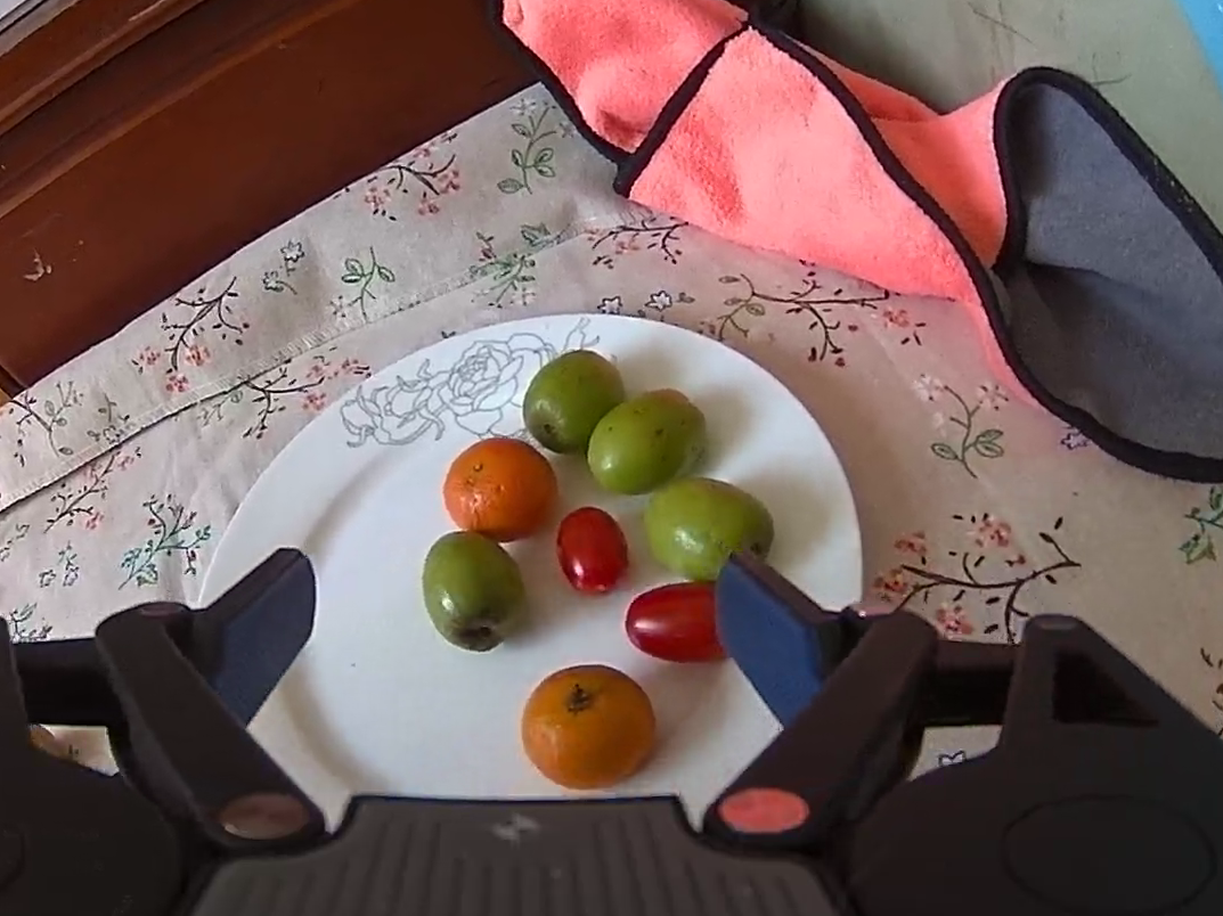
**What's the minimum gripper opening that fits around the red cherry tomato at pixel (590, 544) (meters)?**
about 0.02m

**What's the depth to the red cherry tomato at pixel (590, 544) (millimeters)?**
about 228mm

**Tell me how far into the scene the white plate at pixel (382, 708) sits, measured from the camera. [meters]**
about 0.23m

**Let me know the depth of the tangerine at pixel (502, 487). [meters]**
about 0.24m

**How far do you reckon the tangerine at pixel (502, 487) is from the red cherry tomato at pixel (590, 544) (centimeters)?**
about 3cm

